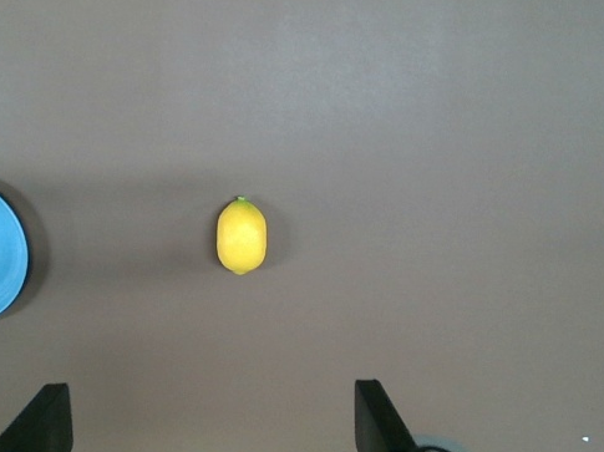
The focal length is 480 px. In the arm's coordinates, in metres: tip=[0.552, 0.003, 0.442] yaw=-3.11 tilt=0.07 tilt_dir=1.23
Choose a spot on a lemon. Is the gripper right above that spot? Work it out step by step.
Lemon: pixel (240, 222)
Where the gripper would land: (242, 198)
Error right in the picture ≈ -0.002 m
Error up in the picture ≈ -0.023 m
Picture right, in the arm's axes = (cos(yaw), sin(yaw)) = (cos(-3.11), sin(-3.11)) = (-1.000, -0.032)
Picture up, in the arm's axes = (-sin(yaw), cos(yaw)) = (0.032, -1.000)
Move = error right × picture right + error up × picture up = -0.002 × (-1.000, -0.032) + (-0.023) × (0.032, -1.000) = (0.001, 0.023) m
Target = tip + move = (0.552, 0.003) + (0.001, 0.023) = (0.553, 0.026) m
Distance to move = √(0.001² + 0.023²) = 0.023 m
Lined up (within 0.02 m)? 0.023 ≥ 0.02, so no
